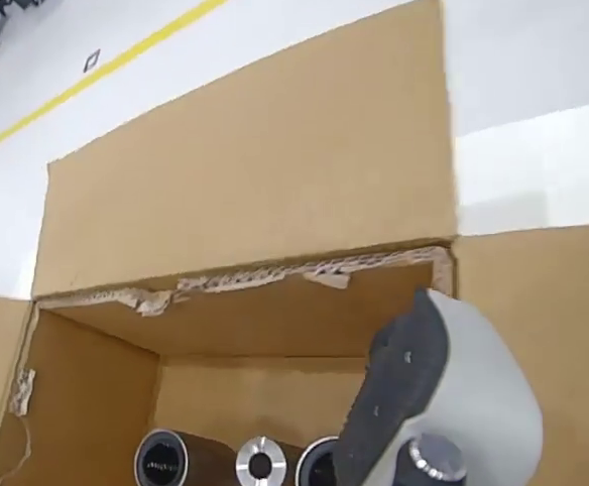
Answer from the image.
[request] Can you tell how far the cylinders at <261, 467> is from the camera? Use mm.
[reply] About 318 mm
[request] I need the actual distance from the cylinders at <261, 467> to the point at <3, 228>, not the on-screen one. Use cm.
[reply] About 219.7 cm
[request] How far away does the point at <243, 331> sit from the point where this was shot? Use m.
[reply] About 0.346 m
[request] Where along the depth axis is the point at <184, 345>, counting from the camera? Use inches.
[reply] About 15.9 in
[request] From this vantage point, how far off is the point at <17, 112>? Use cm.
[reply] About 261.1 cm
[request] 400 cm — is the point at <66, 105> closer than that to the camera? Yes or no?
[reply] Yes
